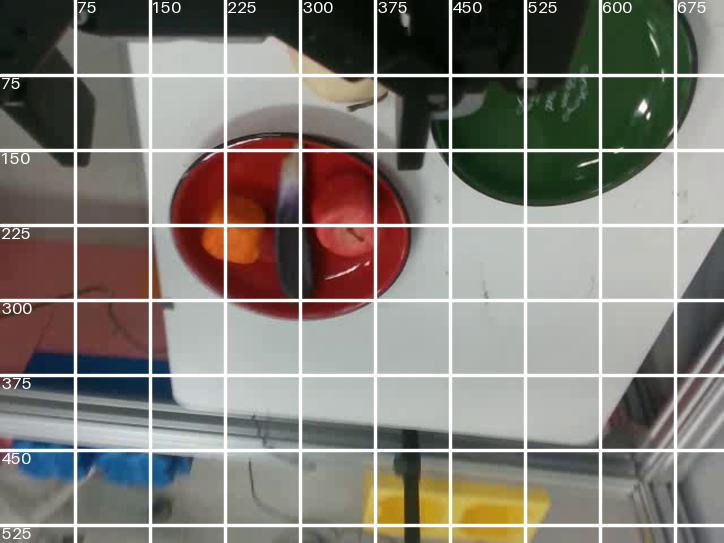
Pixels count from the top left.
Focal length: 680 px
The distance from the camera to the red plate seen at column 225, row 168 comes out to 67.4 cm.
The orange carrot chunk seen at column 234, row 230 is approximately 5.7 cm in width.
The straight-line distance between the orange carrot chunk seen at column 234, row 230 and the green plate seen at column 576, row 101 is 33.5 cm.
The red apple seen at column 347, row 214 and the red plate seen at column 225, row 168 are 13.7 cm apart.
